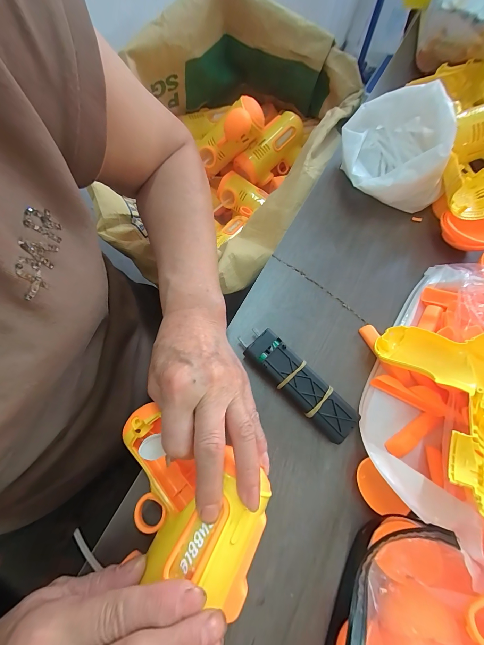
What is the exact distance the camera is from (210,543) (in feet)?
0.515

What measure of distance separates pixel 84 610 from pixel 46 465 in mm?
133

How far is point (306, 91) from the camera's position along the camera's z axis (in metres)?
0.491

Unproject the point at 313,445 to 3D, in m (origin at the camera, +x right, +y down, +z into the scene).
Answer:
(0.061, 0.106, 0.226)

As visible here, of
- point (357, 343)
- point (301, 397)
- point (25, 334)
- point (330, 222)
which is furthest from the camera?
point (330, 222)

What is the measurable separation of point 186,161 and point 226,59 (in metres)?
0.413

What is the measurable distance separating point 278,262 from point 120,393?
0.219m

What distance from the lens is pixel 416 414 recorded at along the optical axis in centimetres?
23.4

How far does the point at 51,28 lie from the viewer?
14.2cm

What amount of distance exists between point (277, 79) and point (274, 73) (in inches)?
0.45

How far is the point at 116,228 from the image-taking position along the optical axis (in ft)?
1.168

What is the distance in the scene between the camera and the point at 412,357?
23.3 cm

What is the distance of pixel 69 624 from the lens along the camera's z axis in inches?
5.05

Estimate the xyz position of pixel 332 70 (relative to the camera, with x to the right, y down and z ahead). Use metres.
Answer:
(0.153, -0.426, 0.443)

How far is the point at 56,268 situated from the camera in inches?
6.57

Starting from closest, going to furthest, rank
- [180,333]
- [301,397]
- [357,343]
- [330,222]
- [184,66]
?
[180,333] → [301,397] → [357,343] → [330,222] → [184,66]

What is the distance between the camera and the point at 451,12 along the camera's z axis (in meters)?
0.338

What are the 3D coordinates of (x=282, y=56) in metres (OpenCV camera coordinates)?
(0.069, -0.455, 0.450)

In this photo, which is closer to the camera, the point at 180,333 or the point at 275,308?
the point at 180,333

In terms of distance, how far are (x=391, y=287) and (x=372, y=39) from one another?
178.8 cm

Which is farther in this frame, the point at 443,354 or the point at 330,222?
the point at 330,222

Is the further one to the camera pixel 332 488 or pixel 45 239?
pixel 332 488

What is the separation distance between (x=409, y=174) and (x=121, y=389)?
37.7cm
